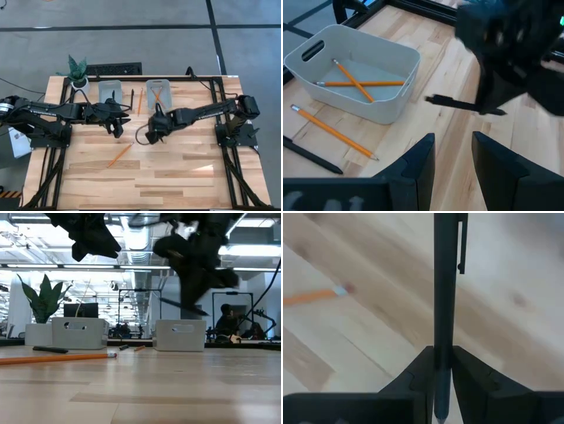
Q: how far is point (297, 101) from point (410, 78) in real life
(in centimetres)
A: 22
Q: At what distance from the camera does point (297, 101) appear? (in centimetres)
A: 36
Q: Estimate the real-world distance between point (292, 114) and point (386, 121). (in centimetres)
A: 17
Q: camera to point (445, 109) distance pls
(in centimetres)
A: 38
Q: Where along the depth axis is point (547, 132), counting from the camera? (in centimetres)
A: 37
